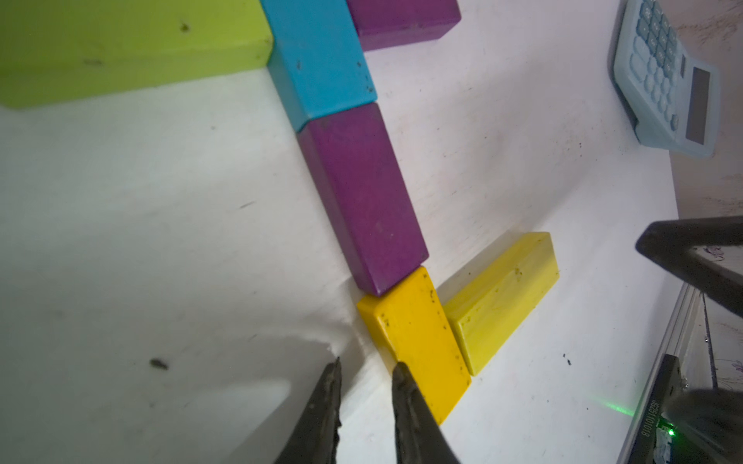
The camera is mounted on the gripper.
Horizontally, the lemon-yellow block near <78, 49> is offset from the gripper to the left.
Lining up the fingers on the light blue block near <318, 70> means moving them 1.5 centimetres to the left and 9.3 centimetres up.
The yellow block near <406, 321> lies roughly 2.3 centimetres from the fingertips.
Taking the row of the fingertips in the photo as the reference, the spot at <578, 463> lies below it.
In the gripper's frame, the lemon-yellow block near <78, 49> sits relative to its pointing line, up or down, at 9.5 centimetres up.
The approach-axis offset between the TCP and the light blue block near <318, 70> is 2.9 centimetres.
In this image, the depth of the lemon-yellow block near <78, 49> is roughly 5.4 centimetres.
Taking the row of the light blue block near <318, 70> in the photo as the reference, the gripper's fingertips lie below it.
